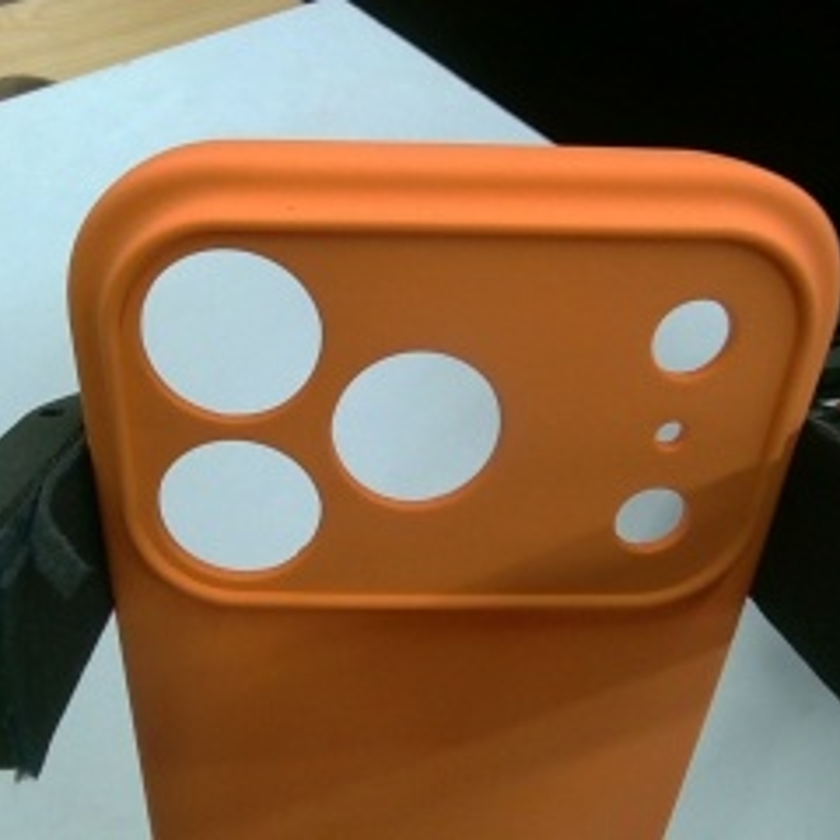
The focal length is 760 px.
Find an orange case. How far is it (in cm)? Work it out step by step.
Pixel: (446, 680)
Edges: (103, 491), (775, 491)
Size in the image = 775 - 103 = 672 px
Real size ~ 7.3 cm
Distance from the camera = focal length * real size / size in the image = 760 * 7.3 / 672 = 8.3 cm
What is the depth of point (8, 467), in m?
0.077
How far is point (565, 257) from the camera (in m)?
0.071
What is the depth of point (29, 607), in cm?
7.2
